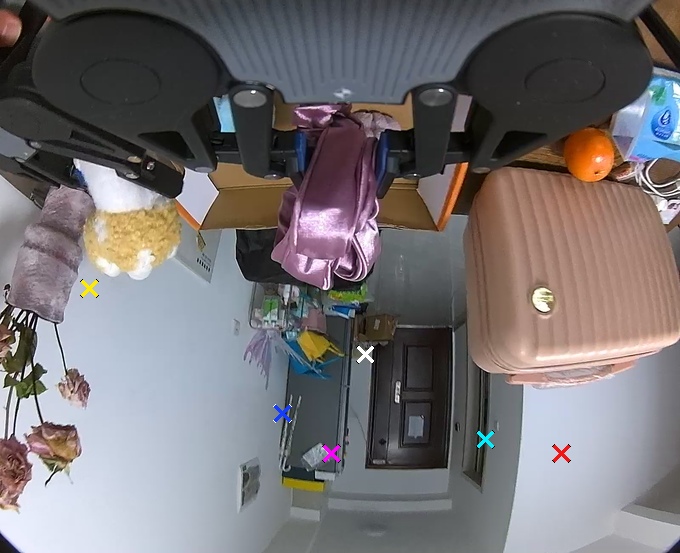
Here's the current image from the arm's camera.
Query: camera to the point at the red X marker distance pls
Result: 1.80 meters.
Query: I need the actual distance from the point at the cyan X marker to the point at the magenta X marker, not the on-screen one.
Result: 1.68 meters.
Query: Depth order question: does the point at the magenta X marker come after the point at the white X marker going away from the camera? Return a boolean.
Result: False
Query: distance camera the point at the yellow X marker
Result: 0.70 meters.
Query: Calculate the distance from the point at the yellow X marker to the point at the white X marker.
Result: 4.17 meters.
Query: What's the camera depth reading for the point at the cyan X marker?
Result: 2.81 meters.
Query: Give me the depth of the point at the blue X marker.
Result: 2.62 meters.
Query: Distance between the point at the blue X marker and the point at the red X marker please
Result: 2.49 meters.
